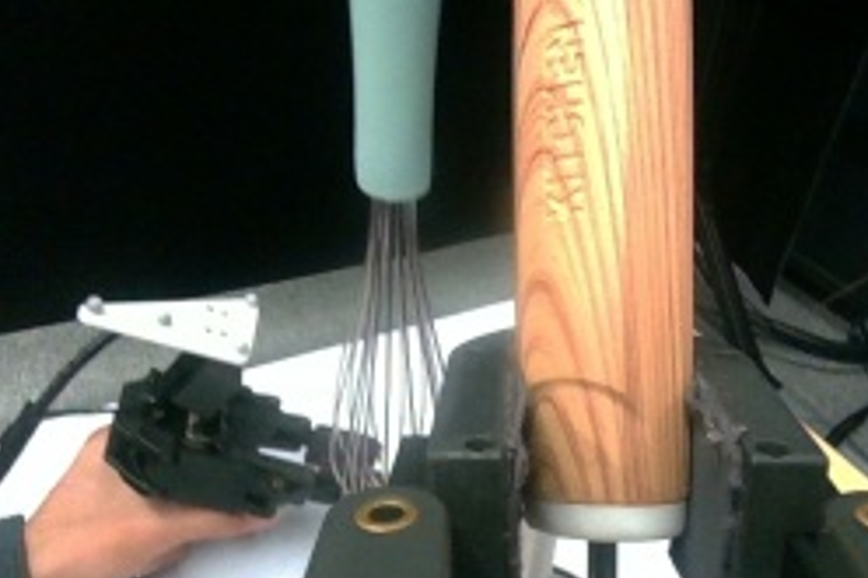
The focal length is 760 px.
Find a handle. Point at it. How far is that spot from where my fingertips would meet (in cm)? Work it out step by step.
Where the fingertips would meet: pixel (576, 408), depth ≈ 11.2 cm
Handle: pixel (603, 15), depth ≈ 9.1 cm
Ahead = object depth − fingertip depth = 9.1 − 11.2 = -2.1 cm
Right of the fingertips ≈ 0.2 cm
Down from the fingertips ≈ -4.8 cm
Total distance = √(ahead² + right² + down²) = √((-2.1)² + 0.2² + (-4.8)²) = 5.2 cm
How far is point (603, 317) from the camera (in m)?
0.092
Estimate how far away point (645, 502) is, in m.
0.092
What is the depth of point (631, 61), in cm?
9.1
